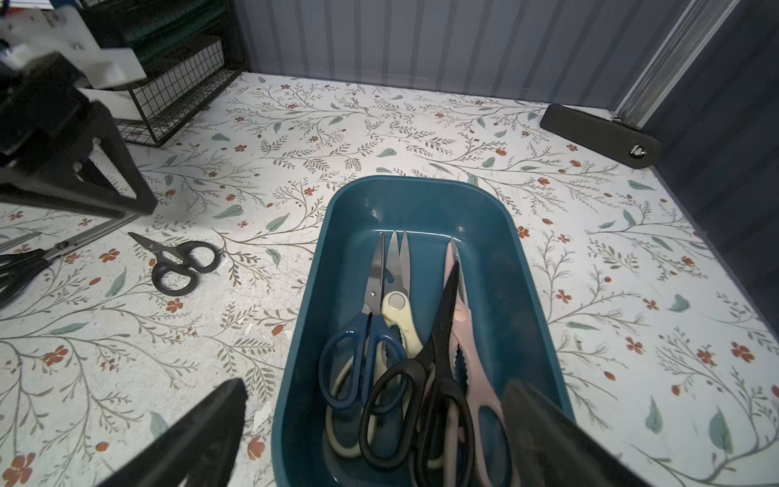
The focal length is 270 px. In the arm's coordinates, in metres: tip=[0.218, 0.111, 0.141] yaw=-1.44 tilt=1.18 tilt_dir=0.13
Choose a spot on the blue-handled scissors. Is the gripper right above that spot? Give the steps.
Blue-handled scissors: at (366, 328)
Going straight down, the gripper lands at: (375, 445)
Offset right in the image: about -0.010 m
Offset up in the image: about 0.072 m
Image right, in the arm's axes = (cos(yaw), sin(yaw)) = (cos(-1.44), sin(-1.44)) = (0.130, -0.991)
Image up, in the arm's axes = (-sin(yaw), cos(yaw)) = (0.991, 0.130)
Move = offset right * image right + offset up * image up = -0.010 * (0.130, -0.991) + 0.072 * (0.991, 0.130) = (0.070, 0.019) m
Target = tip + move = (0.218, 0.111) + (0.070, 0.019) = (0.288, 0.130) m
Length of the move = sqrt(0.070^2 + 0.019^2) = 0.073 m
Lined up (within 0.02 m)? 0.073 >= 0.02, so no
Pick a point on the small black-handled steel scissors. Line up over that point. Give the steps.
Small black-handled steel scissors: at (166, 266)
Going straight down, the gripper lands at: (375, 445)
Offset right in the image: about -0.216 m
Offset up in the image: about 0.136 m
Image right, in the arm's axes = (cos(yaw), sin(yaw)) = (cos(-1.44), sin(-1.44)) = (0.130, -0.991)
Image up, in the arm's axes = (-sin(yaw), cos(yaw)) = (0.991, 0.130)
Move = offset right * image right + offset up * image up = -0.216 * (0.130, -0.991) + 0.136 * (0.991, 0.130) = (0.107, 0.232) m
Target = tip + move = (0.218, 0.111) + (0.107, 0.232) = (0.325, 0.343) m
Length of the move = sqrt(0.107^2 + 0.232^2) = 0.255 m
Lined up to begin with (within 0.02 m)? 0.255 >= 0.02, so no
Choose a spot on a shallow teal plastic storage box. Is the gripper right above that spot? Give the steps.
Shallow teal plastic storage box: at (436, 208)
Going straight down, the gripper lands at: (375, 445)
Offset right in the image: about 0.060 m
Offset up in the image: about 0.187 m
Image right, in the arm's axes = (cos(yaw), sin(yaw)) = (cos(-1.44), sin(-1.44)) = (0.130, -0.991)
Image up, in the arm's axes = (-sin(yaw), cos(yaw)) = (0.991, 0.130)
Move = offset right * image right + offset up * image up = 0.060 * (0.130, -0.991) + 0.187 * (0.991, 0.130) = (0.193, -0.035) m
Target = tip + move = (0.218, 0.111) + (0.193, -0.035) = (0.411, 0.076) m
Length of the move = sqrt(0.193^2 + (-0.035)^2) = 0.196 m
Lined up (within 0.02 m)? 0.196 >= 0.02, so no
